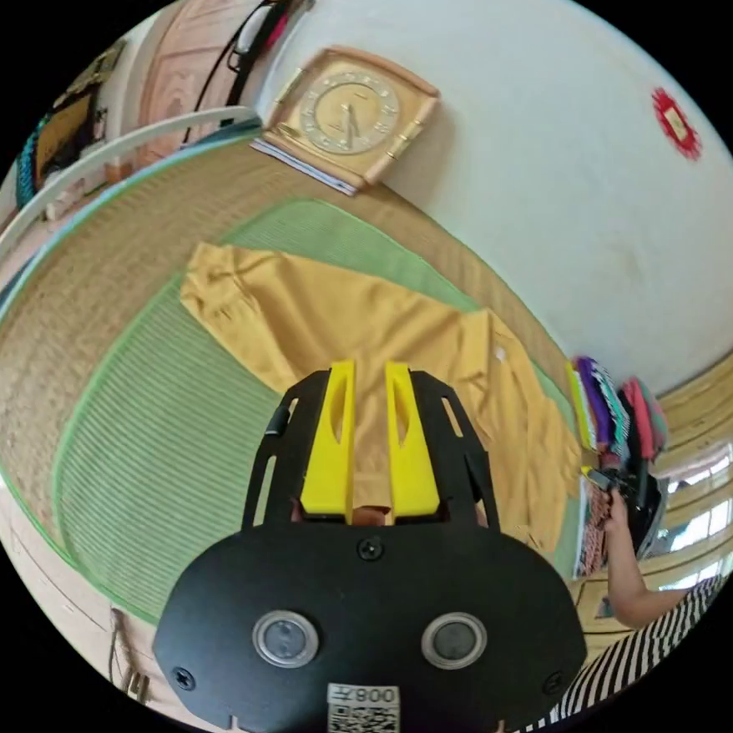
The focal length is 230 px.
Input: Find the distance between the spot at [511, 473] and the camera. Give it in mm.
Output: Its depth is about 303 mm.
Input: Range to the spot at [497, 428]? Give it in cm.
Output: Its depth is about 32.4 cm.
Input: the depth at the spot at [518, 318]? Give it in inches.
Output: 21.5 in or so.
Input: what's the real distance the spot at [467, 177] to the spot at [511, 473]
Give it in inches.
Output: About 24.3 in.
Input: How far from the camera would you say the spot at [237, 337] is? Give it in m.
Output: It's about 0.211 m away.
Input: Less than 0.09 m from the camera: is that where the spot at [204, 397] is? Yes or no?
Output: No
